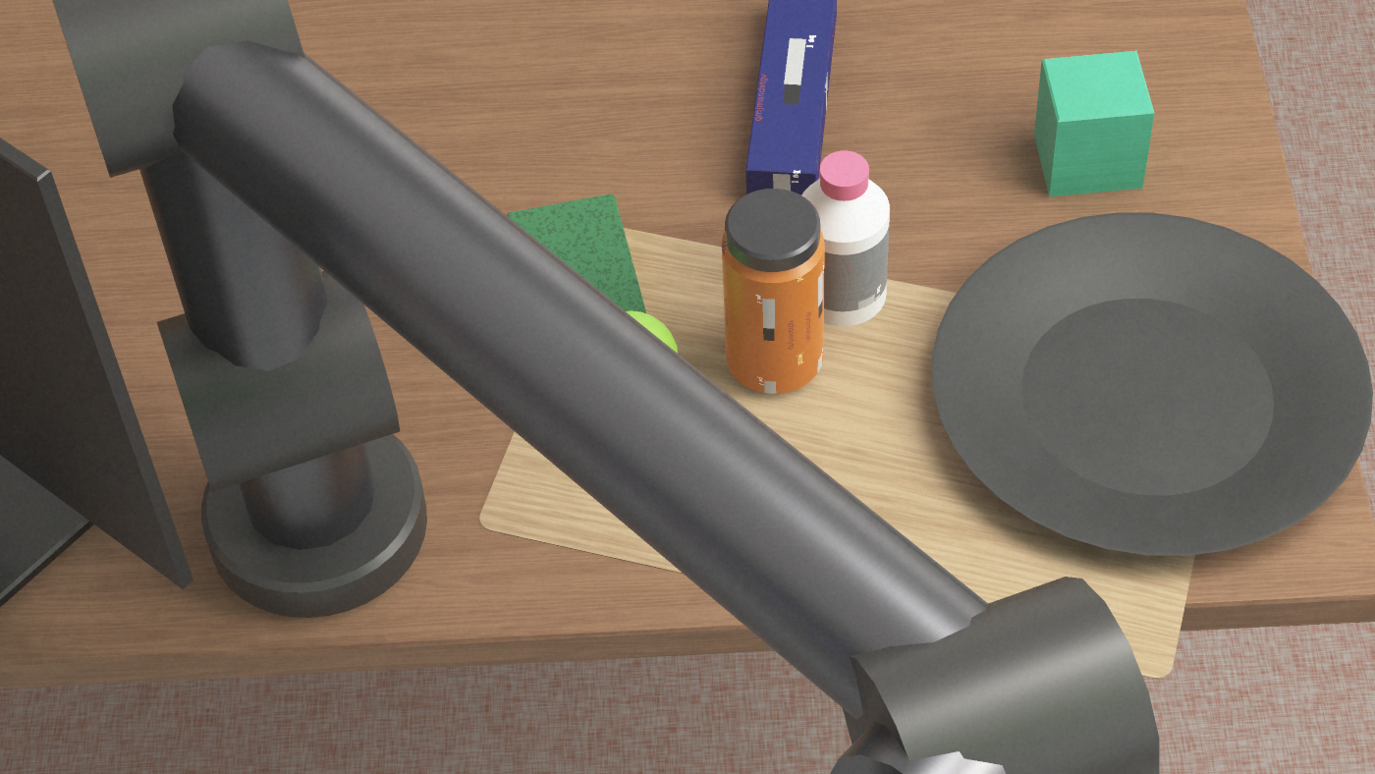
* **distance camera to the plate at 1152,384:** 157 centimeters
* **lens-to-spot at 416,565 distance:** 151 centimeters
* **sensor-to-bottle at 852,239 distance:** 155 centimeters
